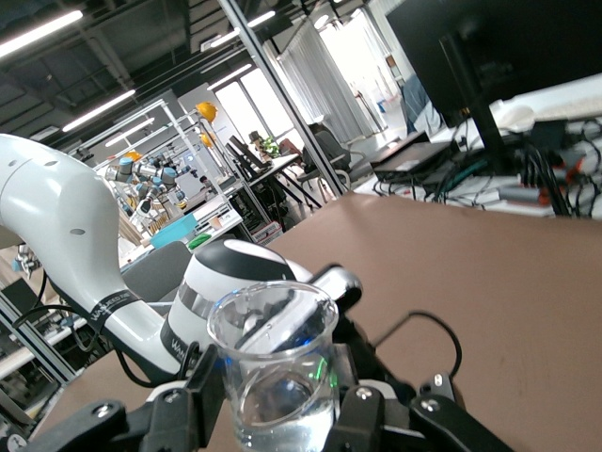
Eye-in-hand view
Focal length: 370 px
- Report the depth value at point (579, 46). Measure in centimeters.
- It's about 63.7 centimeters away.
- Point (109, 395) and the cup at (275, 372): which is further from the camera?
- Point (109, 395) sits farther back.
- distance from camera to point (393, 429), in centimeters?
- Approximately 10.4 centimeters.
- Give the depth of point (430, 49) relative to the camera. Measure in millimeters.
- About 921 millimeters from the camera.
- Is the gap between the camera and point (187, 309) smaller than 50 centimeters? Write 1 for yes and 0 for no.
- 1
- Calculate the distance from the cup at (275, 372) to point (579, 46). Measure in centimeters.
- 80.0 centimeters
